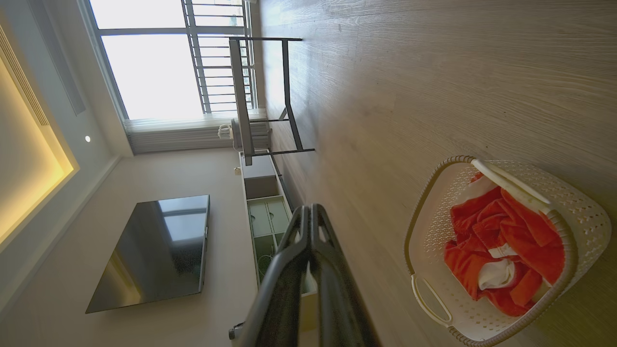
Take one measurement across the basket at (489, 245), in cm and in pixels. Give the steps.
Real size ≈ 31.5 cm
Opposite edges: (432, 318), (548, 173)
Size in the image = sqrt((548 - 432)^2 + (318 - 173)^2) = 186 px
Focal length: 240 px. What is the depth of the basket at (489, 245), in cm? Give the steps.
Depth = focal length * real size / size in the image = 240 * 31.5 / 186 = 40.6 cm
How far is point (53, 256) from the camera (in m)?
1.85
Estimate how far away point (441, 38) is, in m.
0.55
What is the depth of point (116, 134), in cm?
304.8
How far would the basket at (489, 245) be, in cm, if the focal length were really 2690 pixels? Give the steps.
Depth = focal length * real size / size in the image = 2690 * 31.5 / 186 = 455.6 cm
